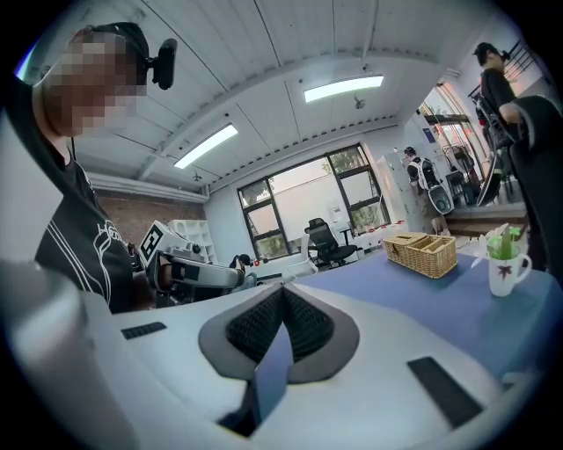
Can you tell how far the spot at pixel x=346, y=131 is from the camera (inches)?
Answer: around 105.8 in
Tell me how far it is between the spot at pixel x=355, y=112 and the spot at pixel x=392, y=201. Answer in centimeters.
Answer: around 211.1 cm
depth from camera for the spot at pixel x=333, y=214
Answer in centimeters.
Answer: around 264.2 cm
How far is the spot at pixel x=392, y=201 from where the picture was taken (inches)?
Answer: around 95.1 in
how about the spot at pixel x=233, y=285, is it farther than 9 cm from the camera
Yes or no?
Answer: yes
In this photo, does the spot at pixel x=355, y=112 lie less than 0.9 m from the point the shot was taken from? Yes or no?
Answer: no
